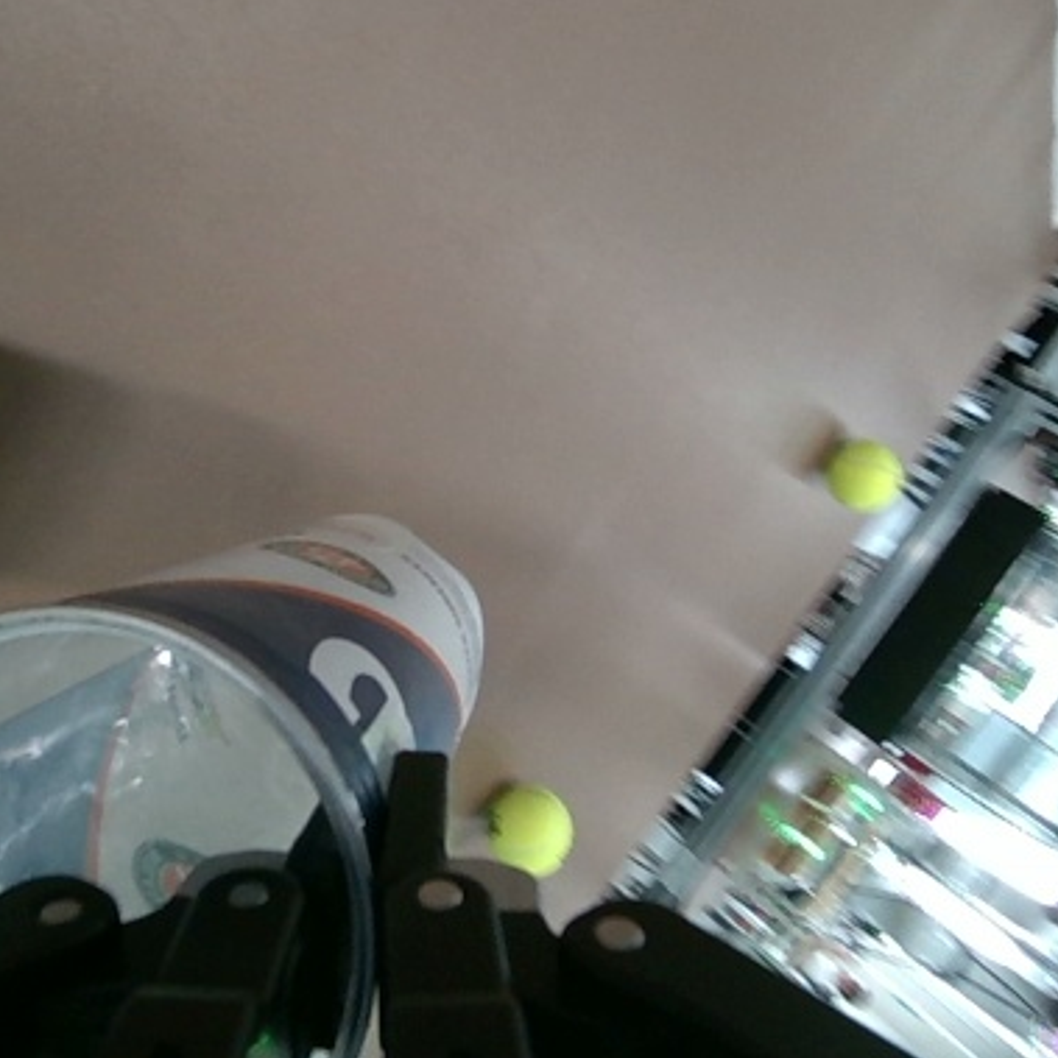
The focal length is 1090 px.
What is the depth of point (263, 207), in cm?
34.9
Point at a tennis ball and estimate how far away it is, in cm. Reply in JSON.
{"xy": [529, 819], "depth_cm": 82.6}
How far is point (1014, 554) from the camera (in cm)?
180.7
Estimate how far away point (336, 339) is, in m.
0.411
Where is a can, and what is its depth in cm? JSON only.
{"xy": [168, 721], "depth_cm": 20.6}
